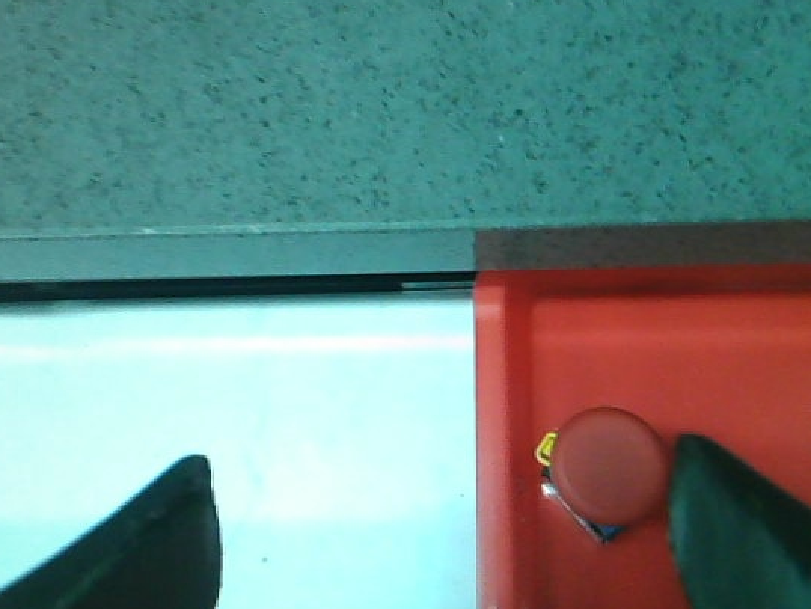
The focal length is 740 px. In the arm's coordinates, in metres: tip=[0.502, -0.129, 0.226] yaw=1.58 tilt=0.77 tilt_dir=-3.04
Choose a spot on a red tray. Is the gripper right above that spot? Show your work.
Red tray: pixel (743, 348)
Spot straight below the gripper: (500, 571)
Gap right in the image ≈ 0.109 m
Gap up in the image ≈ 0.089 m
Image right, in the arm's axes = (cos(yaw), sin(yaw)) = (cos(1.58), sin(1.58)) = (-0.009, 1.000)
Image up, in the arm's axes = (-sin(yaw), cos(yaw)) = (-1.000, -0.009)
Move = gap right × image right + gap up × image up = 0.109 × (-0.009, 1.000) + 0.089 × (-1.000, -0.009) = (-0.090, 0.108) m
Goal = tip + move = (0.502, -0.129) + (-0.090, 0.108) = (0.412, -0.021) m
Length of the move = √((-0.090)² + 0.108²) = 0.141 m
Lined up (within 0.02 m)? 0.141 ≥ 0.02, so no
